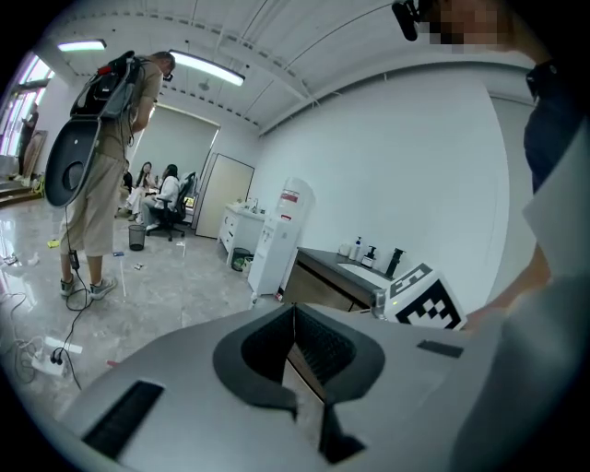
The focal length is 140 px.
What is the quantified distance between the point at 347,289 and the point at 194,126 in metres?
4.289

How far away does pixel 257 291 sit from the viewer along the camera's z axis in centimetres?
142.8

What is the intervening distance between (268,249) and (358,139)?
141.5 centimetres

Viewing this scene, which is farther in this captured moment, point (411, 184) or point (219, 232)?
point (219, 232)

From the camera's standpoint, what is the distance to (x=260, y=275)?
4.635ft

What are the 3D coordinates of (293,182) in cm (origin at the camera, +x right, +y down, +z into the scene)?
(-0.6, -54.9, 140.5)

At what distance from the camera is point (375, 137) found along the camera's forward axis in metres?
1.004

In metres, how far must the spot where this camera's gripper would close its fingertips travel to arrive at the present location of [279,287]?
1.586

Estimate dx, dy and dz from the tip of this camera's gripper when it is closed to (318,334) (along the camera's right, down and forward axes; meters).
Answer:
(0.006, 0.006, -0.038)

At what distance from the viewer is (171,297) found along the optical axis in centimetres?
91.7

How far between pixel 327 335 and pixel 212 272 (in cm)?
188.9

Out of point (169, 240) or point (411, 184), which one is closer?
point (411, 184)

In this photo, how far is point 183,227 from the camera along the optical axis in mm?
2828

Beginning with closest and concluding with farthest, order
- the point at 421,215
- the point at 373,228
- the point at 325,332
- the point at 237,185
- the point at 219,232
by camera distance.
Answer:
the point at 325,332
the point at 421,215
the point at 373,228
the point at 219,232
the point at 237,185

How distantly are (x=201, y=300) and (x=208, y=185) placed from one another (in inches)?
98.49

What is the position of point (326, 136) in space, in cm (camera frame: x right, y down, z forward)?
(40.0, -121.2, 148.2)

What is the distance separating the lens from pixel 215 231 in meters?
2.838

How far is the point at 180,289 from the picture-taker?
1060 millimetres

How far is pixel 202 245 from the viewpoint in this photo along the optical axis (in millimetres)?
2252

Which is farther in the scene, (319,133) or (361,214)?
(319,133)

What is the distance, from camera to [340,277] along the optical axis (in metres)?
0.556

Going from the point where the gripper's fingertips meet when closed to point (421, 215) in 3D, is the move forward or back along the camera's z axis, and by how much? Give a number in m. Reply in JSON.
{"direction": "forward", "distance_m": 0.592}

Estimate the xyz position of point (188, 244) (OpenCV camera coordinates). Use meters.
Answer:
(-1.809, 0.162, 2.053)

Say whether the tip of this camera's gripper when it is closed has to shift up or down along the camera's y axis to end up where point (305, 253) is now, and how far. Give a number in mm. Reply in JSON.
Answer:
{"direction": "down", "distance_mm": 41}

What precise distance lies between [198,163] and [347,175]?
3433mm

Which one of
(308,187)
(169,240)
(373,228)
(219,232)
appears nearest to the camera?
(373,228)

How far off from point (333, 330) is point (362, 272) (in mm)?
802
